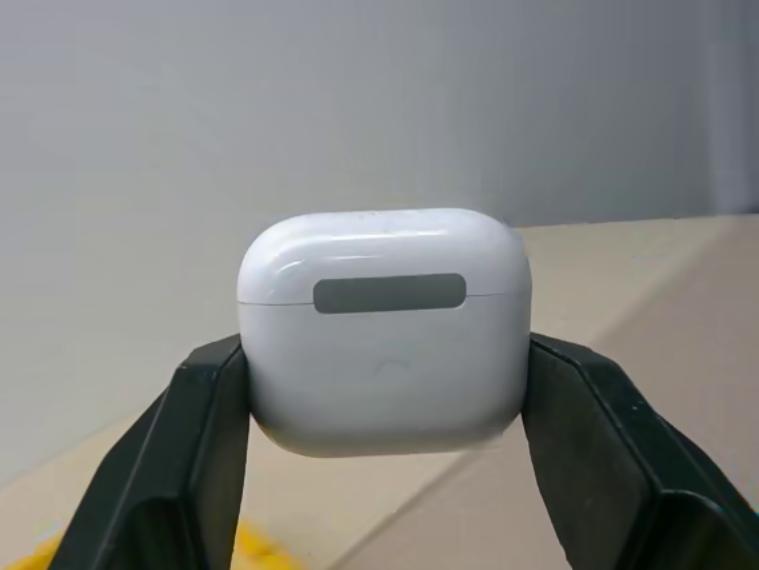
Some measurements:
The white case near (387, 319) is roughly 1.8 in across.
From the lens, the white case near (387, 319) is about 3.3 in away.
